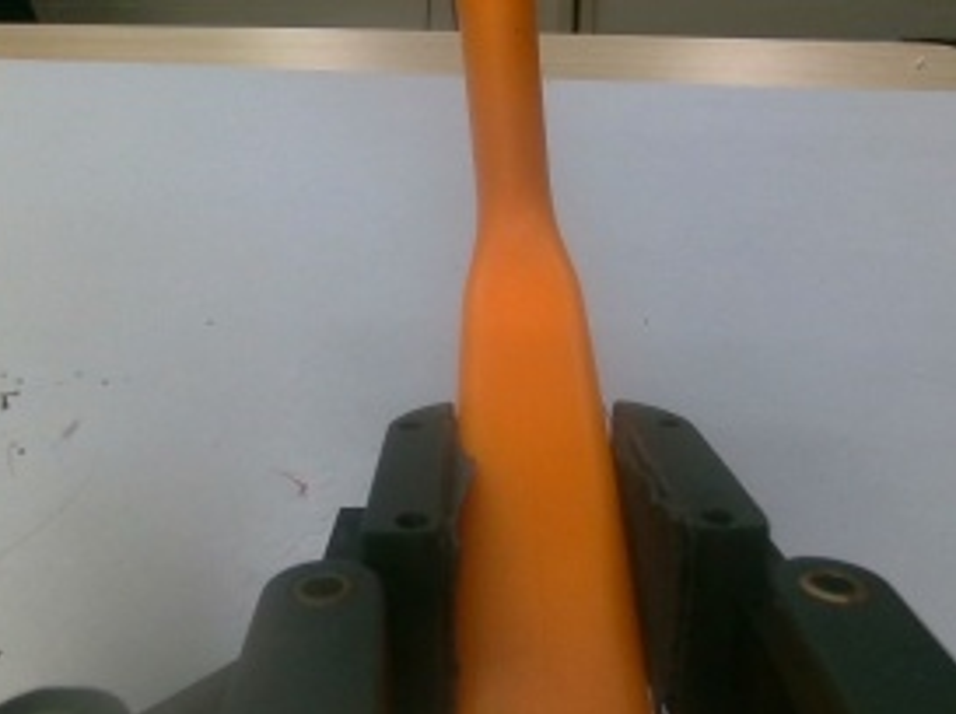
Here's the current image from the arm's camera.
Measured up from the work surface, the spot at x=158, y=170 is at 0.000 meters.
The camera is 0.154 meters above the work surface.
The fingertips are 0.066 meters off the work surface.
